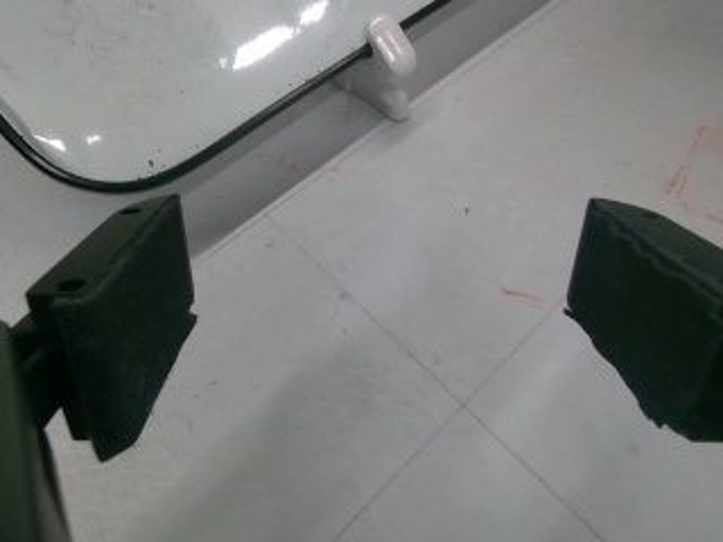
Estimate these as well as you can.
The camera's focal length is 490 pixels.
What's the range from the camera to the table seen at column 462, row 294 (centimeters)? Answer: 16.1 cm
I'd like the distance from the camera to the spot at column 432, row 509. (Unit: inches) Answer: 5.1 in
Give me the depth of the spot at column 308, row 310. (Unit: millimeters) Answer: 158 mm
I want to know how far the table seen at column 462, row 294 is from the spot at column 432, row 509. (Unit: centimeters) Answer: 6.5 cm
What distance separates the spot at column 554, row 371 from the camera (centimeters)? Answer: 14.9 cm
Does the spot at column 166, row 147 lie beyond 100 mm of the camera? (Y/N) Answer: Y
